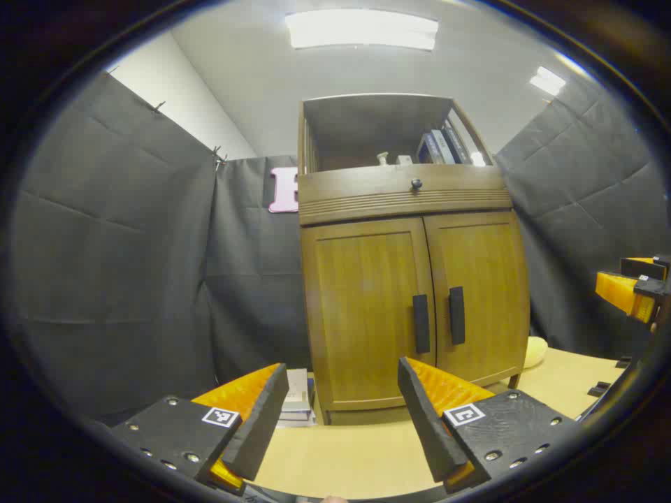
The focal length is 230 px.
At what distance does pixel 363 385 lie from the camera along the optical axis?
0.441 meters

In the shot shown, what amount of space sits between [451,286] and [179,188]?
3.946 ft

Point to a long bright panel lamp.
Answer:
(361, 29)

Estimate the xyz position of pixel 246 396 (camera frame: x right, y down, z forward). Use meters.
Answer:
(-0.051, 0.092, 0.093)

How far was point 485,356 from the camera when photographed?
1.325 feet

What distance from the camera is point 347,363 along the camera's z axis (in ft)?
1.493

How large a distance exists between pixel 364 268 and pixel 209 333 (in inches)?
32.13

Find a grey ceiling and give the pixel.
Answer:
(376, 70)

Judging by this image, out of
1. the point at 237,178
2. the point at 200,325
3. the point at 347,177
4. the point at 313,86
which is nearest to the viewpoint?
the point at 347,177

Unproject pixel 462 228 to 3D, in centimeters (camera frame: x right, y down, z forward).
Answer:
(31.0, -6.4, 48.2)

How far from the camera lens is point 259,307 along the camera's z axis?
3.194 ft

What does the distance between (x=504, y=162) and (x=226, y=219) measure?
1.385 m

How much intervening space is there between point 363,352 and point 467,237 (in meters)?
0.395

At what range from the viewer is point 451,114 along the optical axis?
25.66 inches

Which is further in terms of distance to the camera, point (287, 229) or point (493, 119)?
point (493, 119)

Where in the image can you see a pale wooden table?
(348, 454)

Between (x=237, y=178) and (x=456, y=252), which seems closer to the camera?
(x=456, y=252)

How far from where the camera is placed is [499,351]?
0.399 metres

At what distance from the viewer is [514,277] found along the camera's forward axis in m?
0.437

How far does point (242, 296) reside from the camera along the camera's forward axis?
97.0 cm
